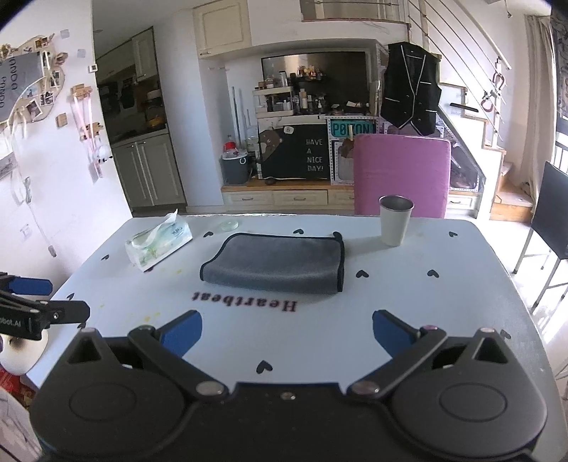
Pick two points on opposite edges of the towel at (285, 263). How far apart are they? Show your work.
Physical size ≈ 30.0 cm
Edges: (204, 263), (344, 263)
Size in pixels = 344 − 204 = 140 px
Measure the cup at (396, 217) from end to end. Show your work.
Physical size ≈ 12.0 cm
Edges: (396, 195), (398, 246)
Size in pixels = √((398 − 396)² + (246 − 195)²) = 51 px
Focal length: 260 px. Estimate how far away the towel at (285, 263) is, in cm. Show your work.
Depth = focal length × physical size / size in pixels = 260 × 30.0 / 140 = 55.7 cm
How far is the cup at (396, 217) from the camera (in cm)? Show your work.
Depth = focal length × physical size / size in pixels = 260 × 12.0 / 51 = 61.2 cm
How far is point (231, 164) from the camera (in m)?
2.301
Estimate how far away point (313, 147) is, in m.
2.082
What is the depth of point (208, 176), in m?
2.344
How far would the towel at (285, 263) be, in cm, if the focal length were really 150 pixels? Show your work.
Depth = focal length × physical size / size in pixels = 150 × 30.0 / 140 = 32.1 cm
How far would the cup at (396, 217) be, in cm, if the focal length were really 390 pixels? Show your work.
Depth = focal length × physical size / size in pixels = 390 × 12.0 / 51 = 91.8 cm
